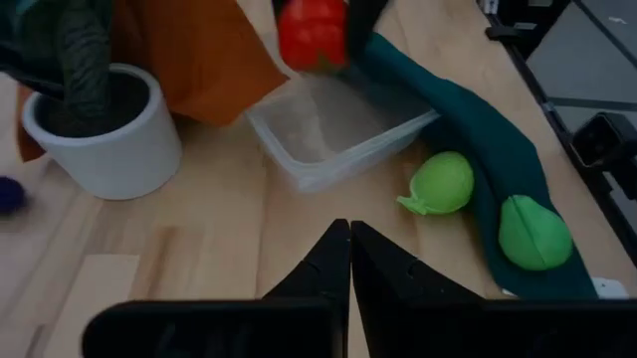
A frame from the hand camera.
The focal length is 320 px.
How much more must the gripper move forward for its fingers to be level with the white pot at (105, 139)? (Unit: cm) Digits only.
12.8
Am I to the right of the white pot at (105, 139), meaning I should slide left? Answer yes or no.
Yes
